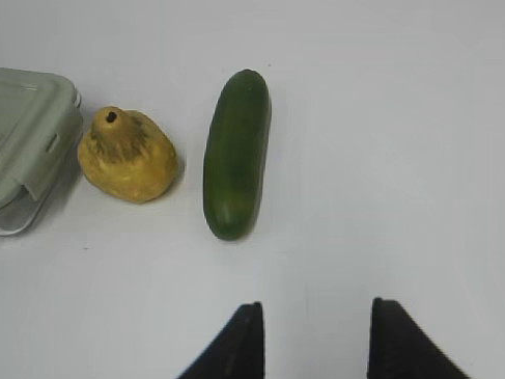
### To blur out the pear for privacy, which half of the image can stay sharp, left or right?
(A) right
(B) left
(A)

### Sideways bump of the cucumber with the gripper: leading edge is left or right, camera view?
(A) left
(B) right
(A)

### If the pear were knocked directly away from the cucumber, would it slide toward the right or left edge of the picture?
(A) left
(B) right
(A)

